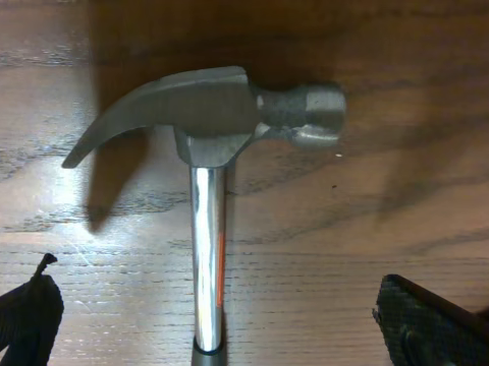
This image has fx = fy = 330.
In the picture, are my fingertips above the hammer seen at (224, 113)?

No.

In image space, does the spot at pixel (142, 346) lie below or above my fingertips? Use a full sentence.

The spot at pixel (142, 346) appears below the fingertips in the image.

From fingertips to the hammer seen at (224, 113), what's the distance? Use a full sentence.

The gap between the jaw tips and the hammer seen at (224, 113) is about 2.1 inches.

